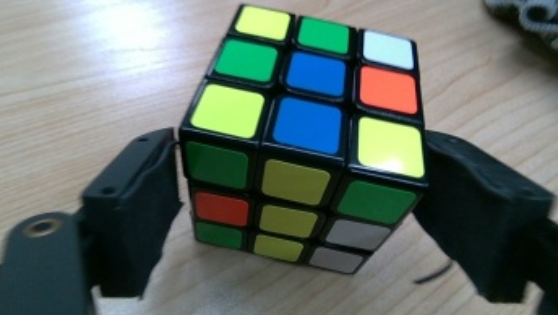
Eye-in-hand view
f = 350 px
What distance is the surface at 177,281 from the camera at? Reply in plain English. -> Around 11 cm.
35 cm: is the surface at 477,36 farther than that from the camera? -> nope
Could you estimate how far the surface at 44,181 is from the camera? Reply in plain English. -> Somewhere near 12 cm.
How far is the surface at 283,306 from where the picture was taken? Reply in plain English. -> Approximately 11 cm.
